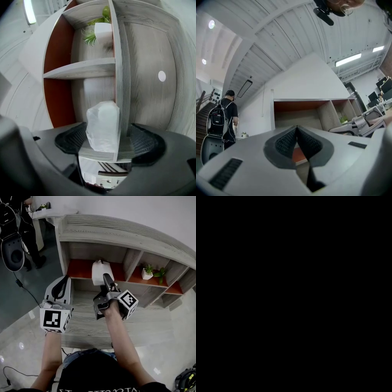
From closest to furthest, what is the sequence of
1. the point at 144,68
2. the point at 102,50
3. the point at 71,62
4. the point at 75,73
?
the point at 75,73 < the point at 144,68 < the point at 102,50 < the point at 71,62

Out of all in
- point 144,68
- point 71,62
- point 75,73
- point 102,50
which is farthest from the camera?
point 71,62

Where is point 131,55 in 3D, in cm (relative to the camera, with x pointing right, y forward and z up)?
(13.8, 18.4, 18.2)

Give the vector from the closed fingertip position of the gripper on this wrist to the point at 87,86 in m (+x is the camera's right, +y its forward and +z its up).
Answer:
(-0.058, 0.142, 0.098)

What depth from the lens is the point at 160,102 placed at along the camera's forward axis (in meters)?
0.179

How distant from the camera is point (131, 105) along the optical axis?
22.0 cm

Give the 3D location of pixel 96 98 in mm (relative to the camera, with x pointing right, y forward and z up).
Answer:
(-6, 249, -1)

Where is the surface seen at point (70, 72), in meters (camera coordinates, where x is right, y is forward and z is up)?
(-0.069, 0.131, 0.062)

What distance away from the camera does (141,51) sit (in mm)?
166

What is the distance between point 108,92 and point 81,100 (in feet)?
0.431

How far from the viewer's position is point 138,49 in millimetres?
169

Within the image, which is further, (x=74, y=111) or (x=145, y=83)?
(x=74, y=111)

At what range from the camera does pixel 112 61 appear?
3.46 inches

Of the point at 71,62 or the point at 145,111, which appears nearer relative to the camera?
the point at 145,111

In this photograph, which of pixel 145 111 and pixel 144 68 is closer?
pixel 144 68

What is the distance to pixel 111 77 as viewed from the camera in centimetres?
21.5

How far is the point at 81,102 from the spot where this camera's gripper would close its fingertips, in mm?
188

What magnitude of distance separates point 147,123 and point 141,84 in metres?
0.202

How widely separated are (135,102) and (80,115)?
10.61 inches

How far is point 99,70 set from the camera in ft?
0.440

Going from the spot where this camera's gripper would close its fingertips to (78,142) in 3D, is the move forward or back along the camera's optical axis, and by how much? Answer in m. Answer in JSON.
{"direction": "back", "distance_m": 0.037}

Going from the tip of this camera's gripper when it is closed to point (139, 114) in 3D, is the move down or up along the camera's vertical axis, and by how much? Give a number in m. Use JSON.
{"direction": "down", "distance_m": 0.027}

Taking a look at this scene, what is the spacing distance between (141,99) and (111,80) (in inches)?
6.00

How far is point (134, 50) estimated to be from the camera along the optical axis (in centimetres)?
17.5

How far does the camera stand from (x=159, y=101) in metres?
0.180

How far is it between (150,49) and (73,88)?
415 mm

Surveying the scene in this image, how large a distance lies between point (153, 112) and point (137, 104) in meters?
0.099
